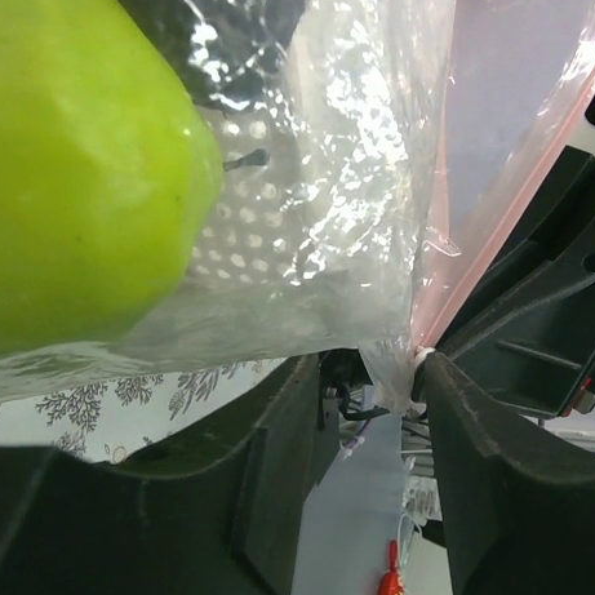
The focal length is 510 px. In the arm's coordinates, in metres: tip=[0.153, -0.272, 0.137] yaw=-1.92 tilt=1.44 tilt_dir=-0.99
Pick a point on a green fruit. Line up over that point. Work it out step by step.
Green fruit: at (58, 154)
Where the gripper would land: (36, 354)
Offset right in the picture ≈ -0.095 m, after correcting for the viewing angle (in raw pixels, the point is right of the landing spot)
Offset up in the picture ≈ 0.033 m
Picture right, in the arm's axes = (cos(yaw), sin(yaw)) = (cos(-1.92), sin(-1.92)) = (-0.342, -0.940)
Picture up, in the arm's axes = (-sin(yaw), cos(yaw)) = (0.940, -0.342)
Move = offset right × picture right + offset up × picture up = -0.095 × (-0.342, -0.940) + 0.033 × (0.940, -0.342) = (0.064, 0.078) m
New position = tip + move = (0.153, -0.272) + (0.064, 0.078) = (0.217, -0.194) m
Length of the move = √(0.064² + 0.078²) = 0.101 m
Lined up before the move (within 0.02 m)? 0.101 ≥ 0.02, so no
